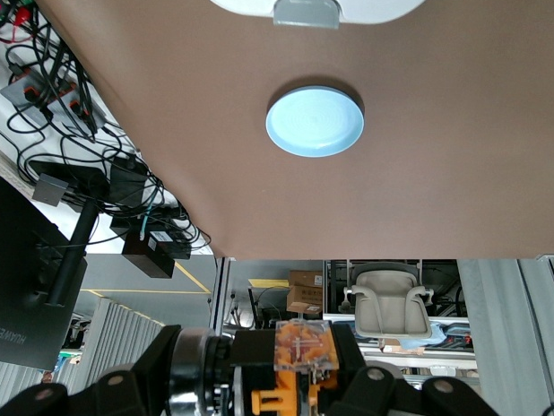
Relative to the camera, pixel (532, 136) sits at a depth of 0.689 metres.
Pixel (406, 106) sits 0.641 metres from the camera.
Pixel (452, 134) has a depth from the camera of 0.700 metres.
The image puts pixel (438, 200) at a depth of 0.922 metres.
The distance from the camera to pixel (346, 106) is 0.643 metres.
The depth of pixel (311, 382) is 0.121 metres.
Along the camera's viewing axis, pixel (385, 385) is 0.103 metres out.
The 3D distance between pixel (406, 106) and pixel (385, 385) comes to 0.625 metres.
